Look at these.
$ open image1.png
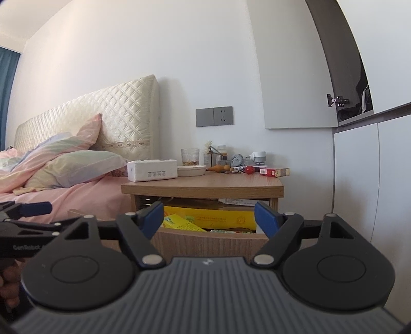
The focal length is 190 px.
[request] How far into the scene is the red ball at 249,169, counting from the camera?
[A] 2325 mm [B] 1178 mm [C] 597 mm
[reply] C
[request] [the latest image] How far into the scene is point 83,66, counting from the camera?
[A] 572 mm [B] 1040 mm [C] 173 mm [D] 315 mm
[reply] B
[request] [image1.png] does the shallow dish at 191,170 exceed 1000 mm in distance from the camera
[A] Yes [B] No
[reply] B
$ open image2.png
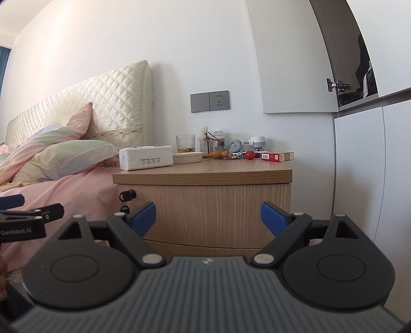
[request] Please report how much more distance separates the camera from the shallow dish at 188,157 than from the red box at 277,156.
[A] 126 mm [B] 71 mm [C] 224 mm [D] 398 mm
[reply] A
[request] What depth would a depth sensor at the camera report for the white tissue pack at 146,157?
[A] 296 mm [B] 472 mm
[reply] B
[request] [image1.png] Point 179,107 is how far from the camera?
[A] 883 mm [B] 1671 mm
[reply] A
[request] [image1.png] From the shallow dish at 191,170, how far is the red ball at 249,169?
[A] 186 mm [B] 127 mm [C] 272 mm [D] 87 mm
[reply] A
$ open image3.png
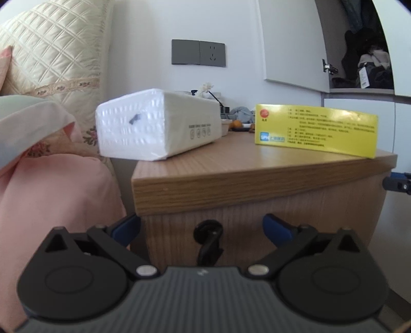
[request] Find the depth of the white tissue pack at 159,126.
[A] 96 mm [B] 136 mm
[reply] B
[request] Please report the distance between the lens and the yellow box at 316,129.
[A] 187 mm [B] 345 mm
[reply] A
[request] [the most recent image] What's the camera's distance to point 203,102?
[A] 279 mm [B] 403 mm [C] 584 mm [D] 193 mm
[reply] D
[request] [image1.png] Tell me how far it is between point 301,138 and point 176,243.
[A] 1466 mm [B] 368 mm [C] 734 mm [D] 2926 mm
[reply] C
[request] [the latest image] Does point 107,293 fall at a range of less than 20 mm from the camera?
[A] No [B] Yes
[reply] A
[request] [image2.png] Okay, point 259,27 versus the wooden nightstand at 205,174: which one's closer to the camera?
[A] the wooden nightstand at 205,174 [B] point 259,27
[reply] A
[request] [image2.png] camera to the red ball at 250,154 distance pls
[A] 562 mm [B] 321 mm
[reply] A
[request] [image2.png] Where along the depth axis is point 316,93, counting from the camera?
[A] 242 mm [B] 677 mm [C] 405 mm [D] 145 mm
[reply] B
